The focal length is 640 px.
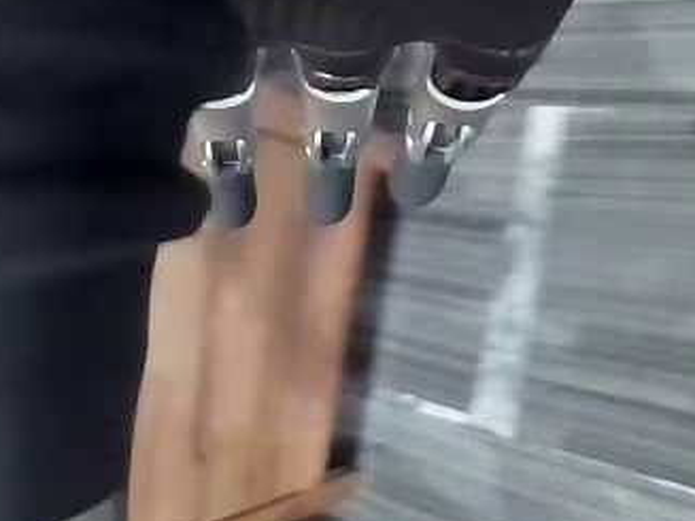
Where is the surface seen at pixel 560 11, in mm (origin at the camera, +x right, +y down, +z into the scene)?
(30, -35, 103)

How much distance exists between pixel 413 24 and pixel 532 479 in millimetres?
637

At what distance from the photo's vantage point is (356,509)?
2.427 ft

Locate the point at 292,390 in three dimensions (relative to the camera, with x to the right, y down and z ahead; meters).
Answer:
(-0.054, 0.128, 0.625)

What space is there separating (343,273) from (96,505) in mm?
608

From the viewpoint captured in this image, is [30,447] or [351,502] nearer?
[30,447]

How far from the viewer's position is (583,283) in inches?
25.43

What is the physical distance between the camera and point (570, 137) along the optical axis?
0.66 meters

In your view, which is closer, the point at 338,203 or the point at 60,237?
the point at 60,237

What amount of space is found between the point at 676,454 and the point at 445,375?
0.22 metres

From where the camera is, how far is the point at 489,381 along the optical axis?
2.245 ft

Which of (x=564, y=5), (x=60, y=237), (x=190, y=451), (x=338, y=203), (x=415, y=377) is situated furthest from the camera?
(x=415, y=377)

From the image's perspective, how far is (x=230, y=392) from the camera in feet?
1.74

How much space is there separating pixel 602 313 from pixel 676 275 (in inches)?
2.62

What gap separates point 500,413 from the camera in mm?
677

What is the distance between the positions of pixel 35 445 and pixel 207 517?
0.52 meters

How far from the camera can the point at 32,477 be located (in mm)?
56

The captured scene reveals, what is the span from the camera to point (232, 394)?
535 mm

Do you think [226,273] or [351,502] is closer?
[226,273]

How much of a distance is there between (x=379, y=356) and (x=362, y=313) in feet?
0.17

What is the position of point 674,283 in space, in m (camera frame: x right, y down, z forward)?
(0.282, 0.024, 0.608)

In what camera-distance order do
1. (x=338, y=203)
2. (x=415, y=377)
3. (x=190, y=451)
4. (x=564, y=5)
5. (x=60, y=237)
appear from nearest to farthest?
(x=60, y=237), (x=564, y=5), (x=338, y=203), (x=190, y=451), (x=415, y=377)

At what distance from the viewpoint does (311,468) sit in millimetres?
675
